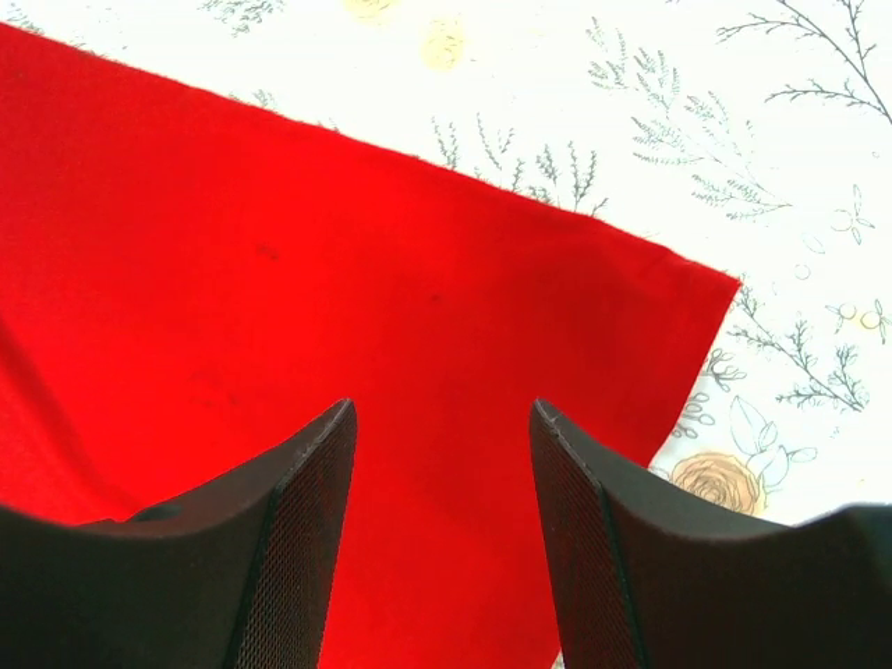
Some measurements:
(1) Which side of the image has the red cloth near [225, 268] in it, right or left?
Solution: left
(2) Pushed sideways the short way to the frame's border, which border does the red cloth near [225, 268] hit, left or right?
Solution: left
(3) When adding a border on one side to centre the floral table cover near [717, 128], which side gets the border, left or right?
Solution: right
